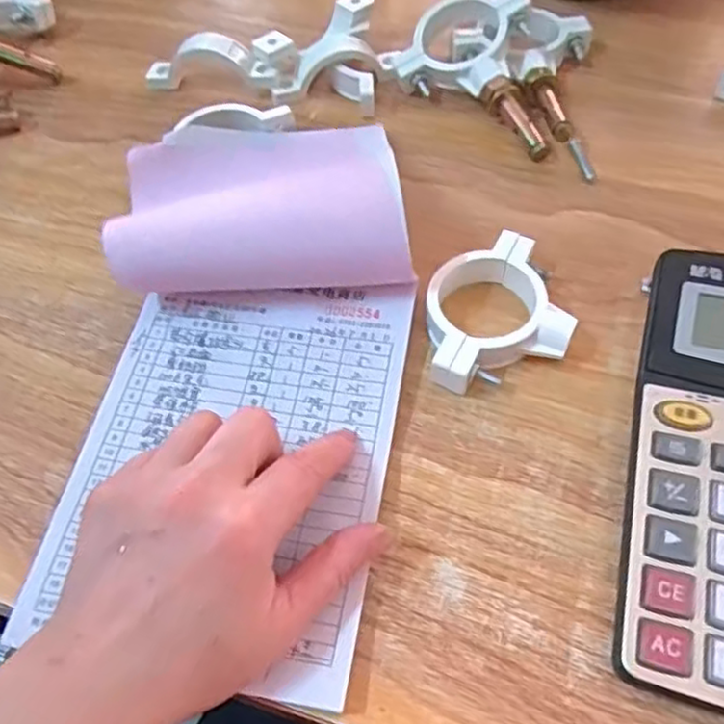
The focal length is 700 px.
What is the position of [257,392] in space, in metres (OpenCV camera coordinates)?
(-0.047, 0.014, 0.315)

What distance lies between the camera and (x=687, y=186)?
39.0cm

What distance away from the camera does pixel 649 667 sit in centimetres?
23.8

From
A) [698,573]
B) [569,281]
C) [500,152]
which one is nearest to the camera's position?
[698,573]

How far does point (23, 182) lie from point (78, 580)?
27.6 cm

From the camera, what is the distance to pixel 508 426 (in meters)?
0.308

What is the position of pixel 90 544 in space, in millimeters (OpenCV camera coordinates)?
(-94, 63, 242)

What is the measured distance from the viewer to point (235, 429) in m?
0.262

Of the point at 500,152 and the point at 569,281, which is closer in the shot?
the point at 569,281

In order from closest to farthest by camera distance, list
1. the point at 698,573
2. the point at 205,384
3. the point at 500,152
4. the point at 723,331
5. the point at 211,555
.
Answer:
1. the point at 211,555
2. the point at 698,573
3. the point at 723,331
4. the point at 205,384
5. the point at 500,152

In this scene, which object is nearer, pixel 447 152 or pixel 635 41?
pixel 447 152

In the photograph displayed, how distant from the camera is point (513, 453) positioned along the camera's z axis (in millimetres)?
300

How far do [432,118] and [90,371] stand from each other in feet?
0.830

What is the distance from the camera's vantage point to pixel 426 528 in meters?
0.283

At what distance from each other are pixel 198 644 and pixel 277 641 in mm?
28

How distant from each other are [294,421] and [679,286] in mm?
175

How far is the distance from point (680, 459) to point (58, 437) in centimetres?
26.5

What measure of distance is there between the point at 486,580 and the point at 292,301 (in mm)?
156

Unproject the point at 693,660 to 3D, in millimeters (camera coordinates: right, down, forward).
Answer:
(113, 102, 238)

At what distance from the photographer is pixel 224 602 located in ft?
0.751

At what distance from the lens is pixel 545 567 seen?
27.2 cm

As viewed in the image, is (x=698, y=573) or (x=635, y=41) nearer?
(x=698, y=573)

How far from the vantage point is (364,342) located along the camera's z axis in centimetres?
32.5
